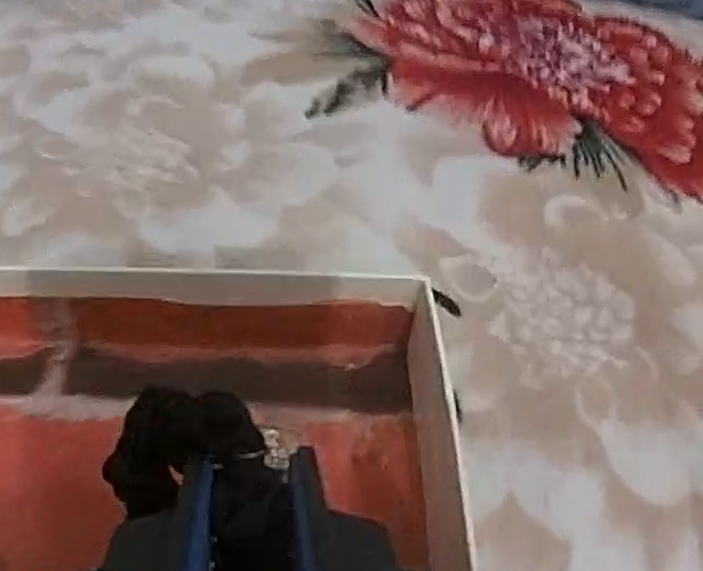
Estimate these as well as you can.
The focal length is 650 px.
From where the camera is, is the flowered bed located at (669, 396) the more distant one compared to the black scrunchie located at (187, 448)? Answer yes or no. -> Yes
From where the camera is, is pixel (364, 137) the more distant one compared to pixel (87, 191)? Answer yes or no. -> Yes
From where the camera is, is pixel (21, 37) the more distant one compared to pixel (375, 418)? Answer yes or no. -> Yes
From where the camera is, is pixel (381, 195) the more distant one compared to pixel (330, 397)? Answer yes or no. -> Yes
